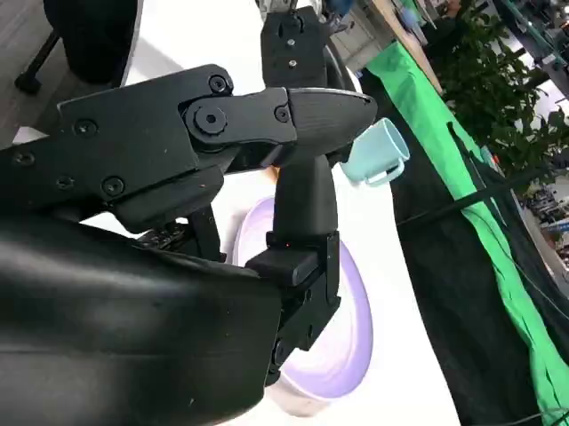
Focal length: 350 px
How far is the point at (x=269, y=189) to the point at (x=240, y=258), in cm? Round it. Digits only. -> 11
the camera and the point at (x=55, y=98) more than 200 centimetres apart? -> No.
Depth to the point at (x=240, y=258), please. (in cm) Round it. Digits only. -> 27
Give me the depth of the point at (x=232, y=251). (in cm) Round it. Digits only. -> 27
